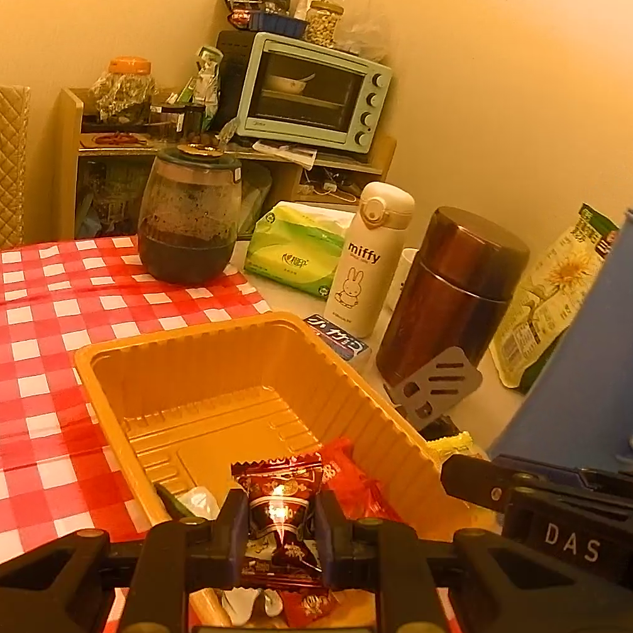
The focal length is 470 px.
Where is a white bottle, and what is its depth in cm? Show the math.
Position in the image: (374, 239)
Edge pixels: (343, 251), (396, 267)
Size in the image = sqrt((396 - 343)**2 + (267 - 251)**2) = 55 px
Actual size ~ 6.3 cm
Depth = focal length * actual size / size in the image = 470 * 6.3 / 55 = 53.8 cm
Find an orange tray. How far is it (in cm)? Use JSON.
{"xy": [193, 401], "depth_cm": 41.3}
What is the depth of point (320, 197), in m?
1.25
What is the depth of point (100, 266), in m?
0.56
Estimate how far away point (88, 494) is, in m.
0.32
